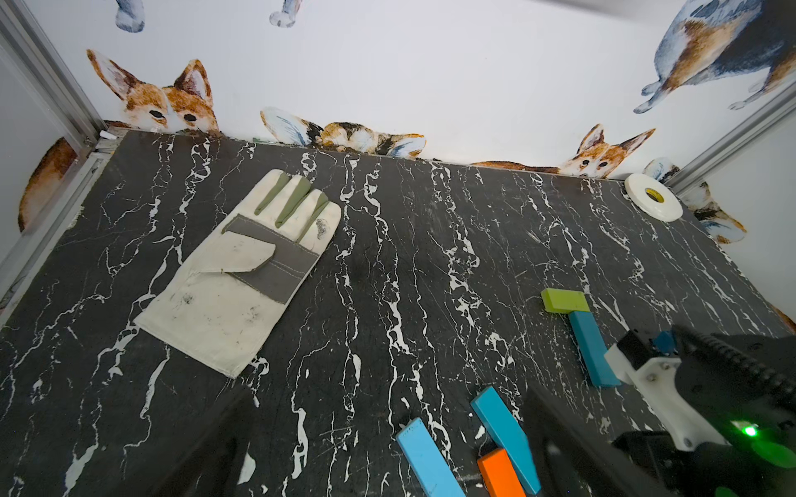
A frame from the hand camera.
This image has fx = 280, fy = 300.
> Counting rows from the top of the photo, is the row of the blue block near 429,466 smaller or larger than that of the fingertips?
larger
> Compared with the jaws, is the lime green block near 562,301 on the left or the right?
right
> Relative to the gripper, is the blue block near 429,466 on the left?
no
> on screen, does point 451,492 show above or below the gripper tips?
below
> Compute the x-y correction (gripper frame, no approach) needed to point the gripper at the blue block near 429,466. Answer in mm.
right by 38 mm / down by 207 mm
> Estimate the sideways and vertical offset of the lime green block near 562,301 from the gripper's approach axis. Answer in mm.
right by 248 mm / down by 162 mm
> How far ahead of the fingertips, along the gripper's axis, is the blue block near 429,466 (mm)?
82 mm
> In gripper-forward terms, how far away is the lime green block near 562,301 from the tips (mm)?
257 mm
